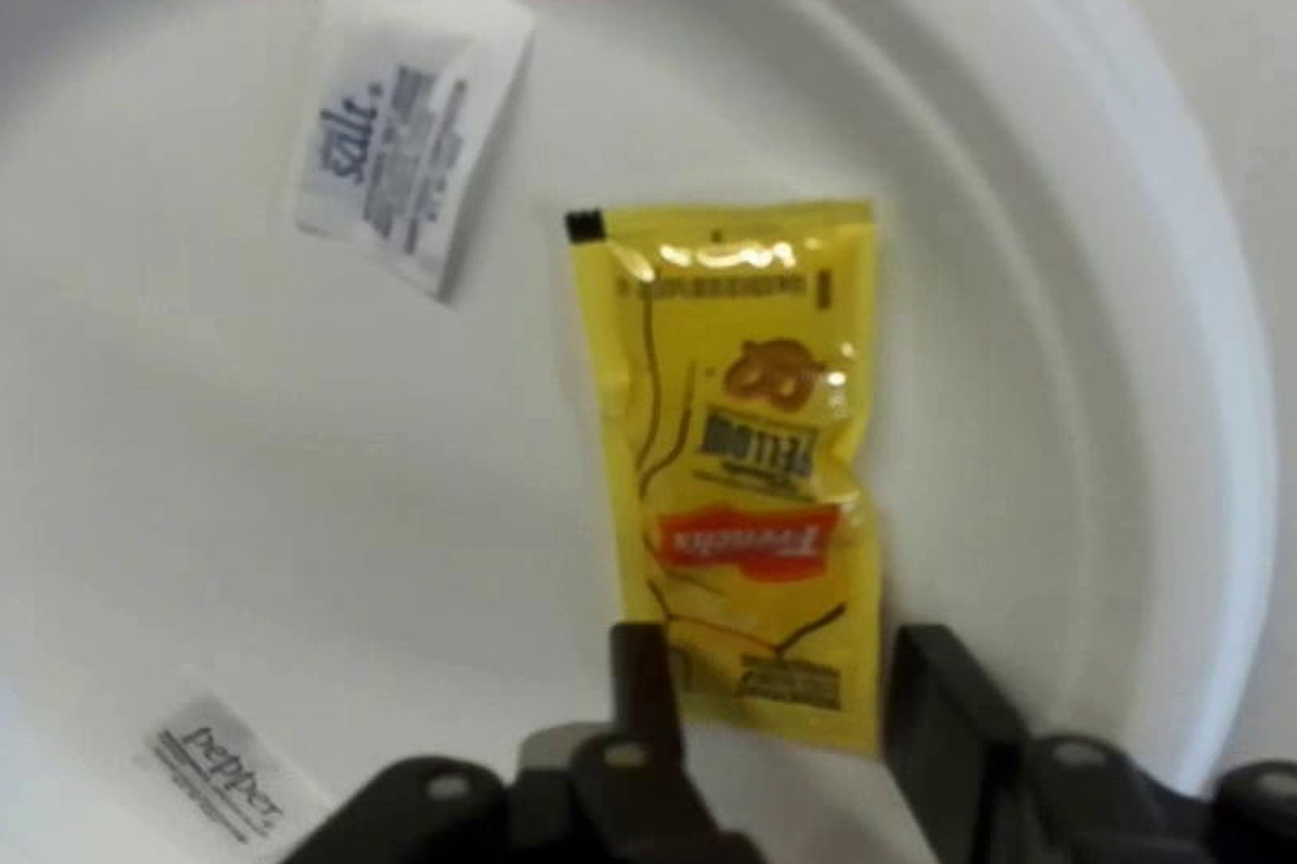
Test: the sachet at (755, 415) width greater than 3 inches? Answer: no
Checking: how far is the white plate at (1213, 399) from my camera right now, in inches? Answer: 5.0 inches
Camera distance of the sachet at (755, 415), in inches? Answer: 6.0 inches
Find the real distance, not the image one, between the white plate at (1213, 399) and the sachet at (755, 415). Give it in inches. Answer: 2.0 inches
